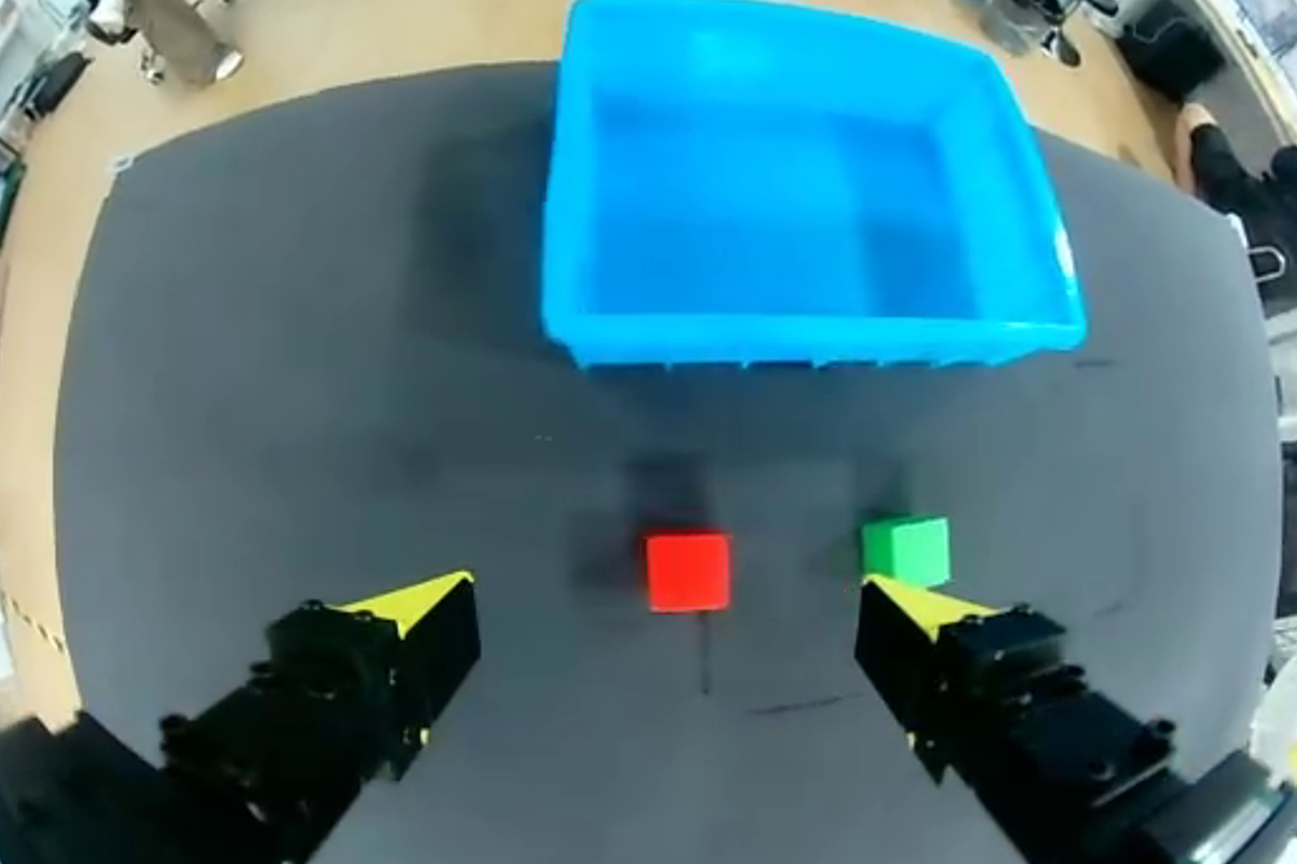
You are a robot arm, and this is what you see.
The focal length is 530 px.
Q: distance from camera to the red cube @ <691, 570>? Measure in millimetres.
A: Roughly 192mm.
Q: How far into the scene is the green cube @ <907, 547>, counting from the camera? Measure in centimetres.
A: Roughly 19.9cm.
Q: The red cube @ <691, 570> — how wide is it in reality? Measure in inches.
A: The red cube @ <691, 570>: about 1.3in.
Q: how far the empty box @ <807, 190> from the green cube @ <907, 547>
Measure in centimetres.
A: I'd say 18.1cm.
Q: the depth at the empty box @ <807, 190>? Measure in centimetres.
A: Somewhere near 25.5cm.
